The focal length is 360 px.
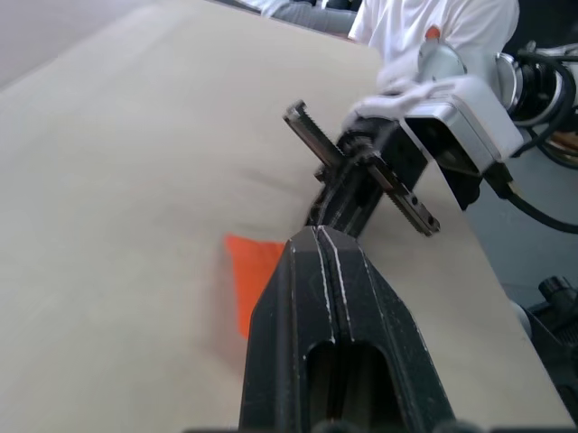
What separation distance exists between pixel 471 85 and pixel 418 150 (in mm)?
46

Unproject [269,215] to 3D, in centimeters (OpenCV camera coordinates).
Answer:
(-1.4, 0.0, 24.5)

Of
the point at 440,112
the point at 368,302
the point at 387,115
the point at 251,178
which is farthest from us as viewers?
the point at 251,178

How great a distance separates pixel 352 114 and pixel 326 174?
0.047 meters

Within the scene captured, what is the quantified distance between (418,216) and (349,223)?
0.142ft

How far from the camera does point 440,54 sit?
275 mm

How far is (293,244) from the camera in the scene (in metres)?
0.081

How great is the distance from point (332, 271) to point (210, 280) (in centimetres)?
13.6

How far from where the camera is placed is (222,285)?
0.635 ft

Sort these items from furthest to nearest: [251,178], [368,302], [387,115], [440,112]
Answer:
[251,178], [387,115], [440,112], [368,302]

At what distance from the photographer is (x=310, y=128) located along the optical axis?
23.3cm

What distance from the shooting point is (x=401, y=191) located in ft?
0.698

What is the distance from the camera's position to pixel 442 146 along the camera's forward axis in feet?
0.654

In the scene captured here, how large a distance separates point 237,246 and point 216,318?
4.9cm

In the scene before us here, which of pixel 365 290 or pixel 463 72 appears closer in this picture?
pixel 365 290

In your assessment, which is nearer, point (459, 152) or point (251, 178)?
point (459, 152)

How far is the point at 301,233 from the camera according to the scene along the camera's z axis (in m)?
0.087

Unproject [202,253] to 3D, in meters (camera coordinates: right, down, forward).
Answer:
(-0.051, 0.022, 0.207)

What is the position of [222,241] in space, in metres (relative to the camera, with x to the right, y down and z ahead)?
(-0.041, 0.016, 0.218)

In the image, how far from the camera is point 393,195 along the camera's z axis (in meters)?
0.216

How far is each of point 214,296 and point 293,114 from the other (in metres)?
0.124

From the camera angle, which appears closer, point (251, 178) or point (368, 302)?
point (368, 302)

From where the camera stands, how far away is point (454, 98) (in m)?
0.183
